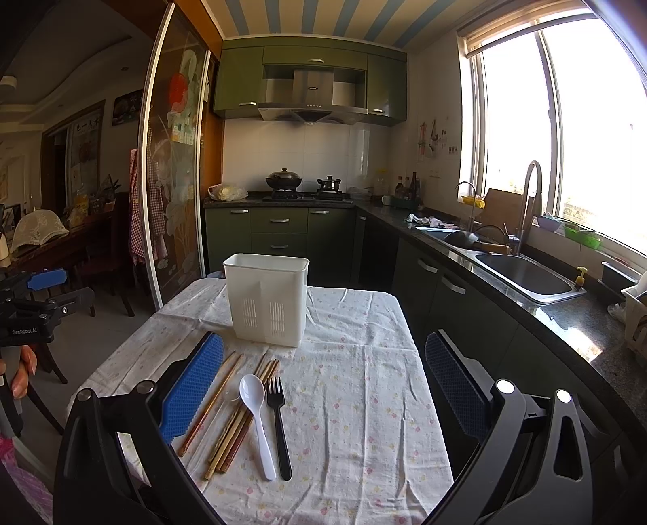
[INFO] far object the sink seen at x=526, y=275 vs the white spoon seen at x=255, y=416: sink
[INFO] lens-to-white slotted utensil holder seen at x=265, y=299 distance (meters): 0.4
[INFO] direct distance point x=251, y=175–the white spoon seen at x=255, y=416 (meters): 2.4
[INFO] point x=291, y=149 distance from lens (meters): 2.3
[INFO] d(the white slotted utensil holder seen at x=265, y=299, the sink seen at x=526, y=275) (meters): 1.0
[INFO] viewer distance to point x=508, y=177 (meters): 1.1
